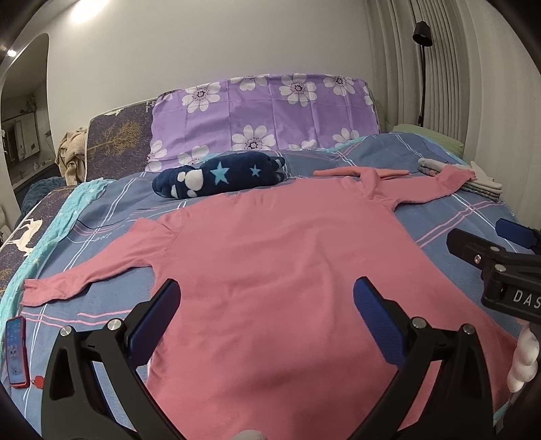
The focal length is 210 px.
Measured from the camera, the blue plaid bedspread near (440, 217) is 30.6 centimetres away.
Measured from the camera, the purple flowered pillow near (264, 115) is 106.9 centimetres away.
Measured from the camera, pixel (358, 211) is 34.9 centimetres away.
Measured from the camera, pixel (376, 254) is 25.8 centimetres away.
